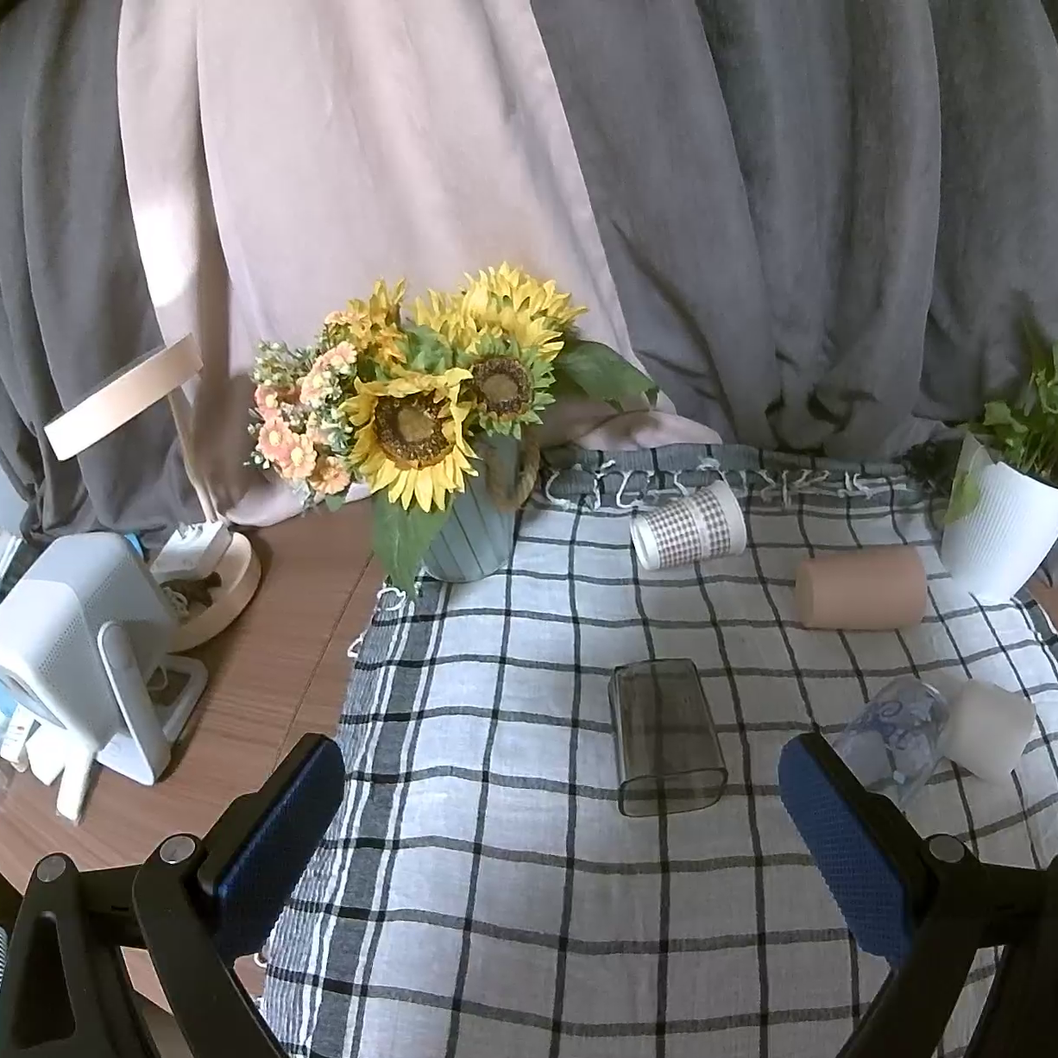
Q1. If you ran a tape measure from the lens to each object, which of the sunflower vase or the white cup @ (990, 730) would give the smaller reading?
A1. the white cup

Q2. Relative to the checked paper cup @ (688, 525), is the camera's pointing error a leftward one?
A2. yes

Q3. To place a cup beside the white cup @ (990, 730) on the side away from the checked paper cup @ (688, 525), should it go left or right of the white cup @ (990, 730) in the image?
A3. right

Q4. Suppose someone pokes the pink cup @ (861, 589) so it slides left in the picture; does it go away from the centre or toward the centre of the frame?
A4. toward the centre

